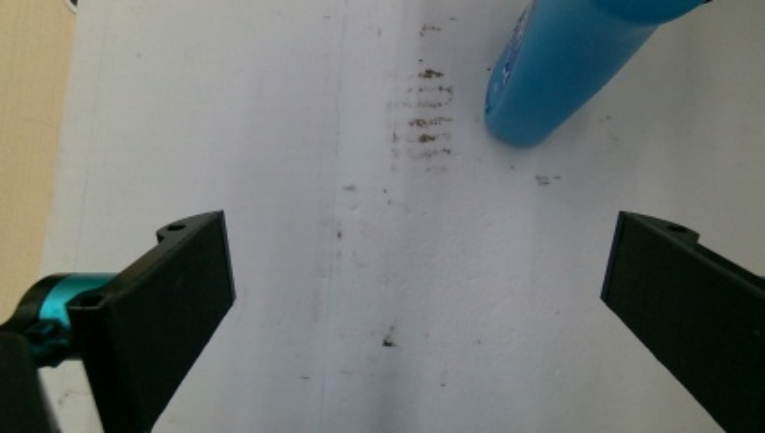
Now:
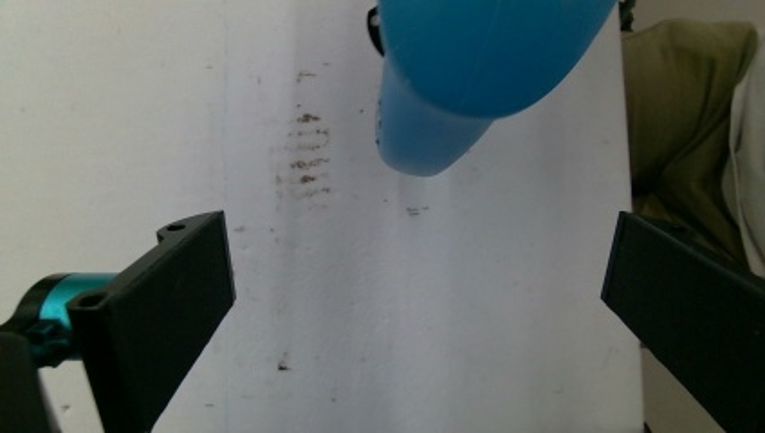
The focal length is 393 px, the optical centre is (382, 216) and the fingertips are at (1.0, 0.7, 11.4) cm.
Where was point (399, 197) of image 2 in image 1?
[528, 164]
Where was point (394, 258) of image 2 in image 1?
[519, 231]
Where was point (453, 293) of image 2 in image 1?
[586, 274]
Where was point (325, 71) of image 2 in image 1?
[451, 25]
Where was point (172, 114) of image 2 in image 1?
[286, 64]
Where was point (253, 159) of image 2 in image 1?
[369, 114]
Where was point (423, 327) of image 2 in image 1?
[549, 311]
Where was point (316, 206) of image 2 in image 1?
[435, 168]
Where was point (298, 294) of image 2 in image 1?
[410, 263]
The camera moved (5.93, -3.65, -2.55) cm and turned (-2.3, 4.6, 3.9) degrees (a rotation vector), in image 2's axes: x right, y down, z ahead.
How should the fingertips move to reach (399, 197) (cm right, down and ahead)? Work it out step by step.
Same point in image 1: (528, 164)
Lens distortion: small
Corrected for the turn = (528, 164) rotated by (2.3, -4.6, -3.9) degrees = (490, 141)
Parallax in x = 490 - 399 = 91 px
Pixels from centre = 490 - 382 = 108 px
Depth = (focal length * move right - pixels from centre * move ahead) / parallax = (393 * 5.93 - 108 * (-2.55)) / 91 = (2330.49 - (-275.4)) / 91 = 2605.89 / 91 = 28.6 cm
Right of the camera = (x - centre x) * depth / focal length = (399 - 382) * 28.6 / 393 = 1.2 cm
Down from the camera = (y - centre y) * depth / focal length = (197 - 216) * 28.6 / 393 = -1.4 cm
Offset = (right, down, depth) - fingertips = (1.2, -1.4, 28.6) - (1.0, 0.7, 11.4) = (0.2, -2.1, 17.2) cm
If I closed now, would that point be between the fingertips? no
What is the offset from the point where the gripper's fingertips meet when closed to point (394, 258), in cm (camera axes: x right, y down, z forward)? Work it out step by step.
Same point in image 1: (519, 231)
Lens distortion: small
Corrected for the turn = (519, 231) rotated by (2.3, -4.6, -3.9) degrees = (485, 207)
Parallax in x = 485 - 394 = 91 px
Pixels from centre = 485 - 382 = 103 px
Depth = (focal length * move right - pixels from centre * move ahead) / parallax = (393 * 5.93 - 103 * (-2.55)) / 91 = (2330.49 - (-262.65)) / 91 = 2593.14 / 91 = 28.5 cm
Right of the camera = (x - centre x) * depth / focal length = (394 - 382) * 28.5 / 393 = 0.9 cm
Down from the camera = (y - centre y) * depth / focal length = (258 - 216) * 28.5 / 393 = 3.0 cm
Offset = (right, down, depth) - fingertips = (0.9, 3.0, 28.5) - (1.0, 0.7, 11.4) = (-0.1, 2.3, 17.1) cm
If I closed now, would that point be between the fingertips? no
